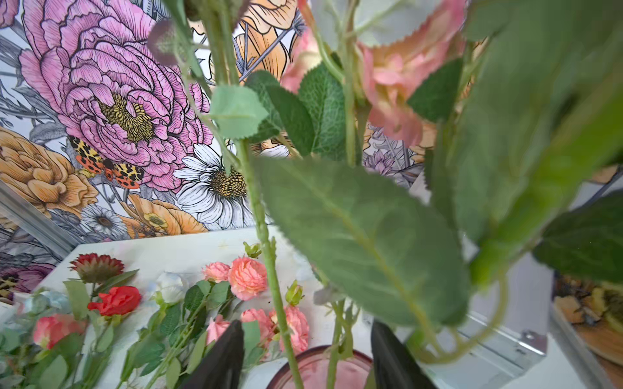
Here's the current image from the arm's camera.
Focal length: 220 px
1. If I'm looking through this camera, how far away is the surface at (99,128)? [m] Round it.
0.46
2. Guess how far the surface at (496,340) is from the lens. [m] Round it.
0.18
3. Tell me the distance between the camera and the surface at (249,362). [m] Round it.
0.32
